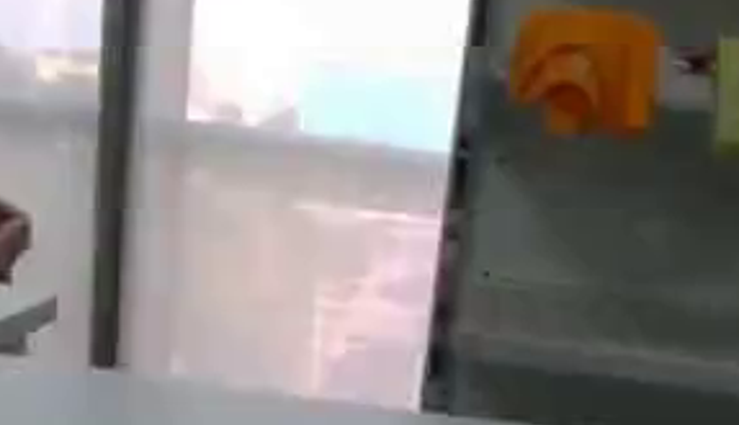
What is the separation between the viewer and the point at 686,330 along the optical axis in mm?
1260

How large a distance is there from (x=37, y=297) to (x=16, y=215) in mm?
893

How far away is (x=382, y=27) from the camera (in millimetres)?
1681

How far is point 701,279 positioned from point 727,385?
408 mm

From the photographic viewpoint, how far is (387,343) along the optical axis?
5.618 feet

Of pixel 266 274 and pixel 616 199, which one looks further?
pixel 266 274

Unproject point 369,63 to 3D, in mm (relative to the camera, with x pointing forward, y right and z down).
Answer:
(1689, 5, -281)

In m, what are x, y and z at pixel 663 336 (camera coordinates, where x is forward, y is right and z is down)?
(1.207, 0.433, 0.180)

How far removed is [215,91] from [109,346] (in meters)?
0.573

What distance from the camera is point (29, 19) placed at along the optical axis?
1.813 metres

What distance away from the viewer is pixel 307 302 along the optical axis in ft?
5.716

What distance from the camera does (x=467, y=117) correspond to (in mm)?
1012

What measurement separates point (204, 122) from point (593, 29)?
0.914m

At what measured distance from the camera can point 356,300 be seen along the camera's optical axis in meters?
1.722

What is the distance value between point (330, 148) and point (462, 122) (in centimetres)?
71.4

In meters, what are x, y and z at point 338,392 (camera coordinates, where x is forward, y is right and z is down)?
(1.738, -0.062, 0.372)

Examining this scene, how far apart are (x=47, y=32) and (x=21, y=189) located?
1.048 ft

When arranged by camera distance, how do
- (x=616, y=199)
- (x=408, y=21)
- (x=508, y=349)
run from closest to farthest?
(x=508, y=349), (x=616, y=199), (x=408, y=21)

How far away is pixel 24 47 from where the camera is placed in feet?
5.965

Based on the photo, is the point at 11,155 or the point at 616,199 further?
the point at 11,155

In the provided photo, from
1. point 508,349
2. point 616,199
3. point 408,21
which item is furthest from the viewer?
point 408,21

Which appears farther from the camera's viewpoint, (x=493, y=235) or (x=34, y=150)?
(x=34, y=150)

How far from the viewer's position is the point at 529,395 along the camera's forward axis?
1461 mm
